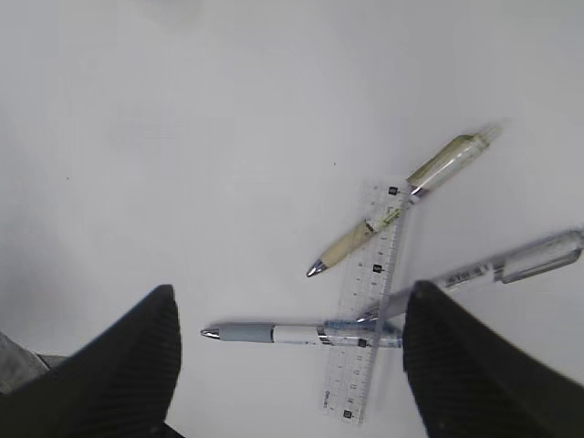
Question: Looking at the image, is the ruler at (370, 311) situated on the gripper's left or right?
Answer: Right, I think.

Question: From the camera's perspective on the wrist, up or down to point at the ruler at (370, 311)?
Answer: Nudge it down.

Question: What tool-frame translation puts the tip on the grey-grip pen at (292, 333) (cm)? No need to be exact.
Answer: 0 centimeters to the right, 13 centimeters down and 14 centimeters forward, relative to the hand.

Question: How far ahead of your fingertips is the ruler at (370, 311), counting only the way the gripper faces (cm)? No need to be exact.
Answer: 13 centimeters ahead.

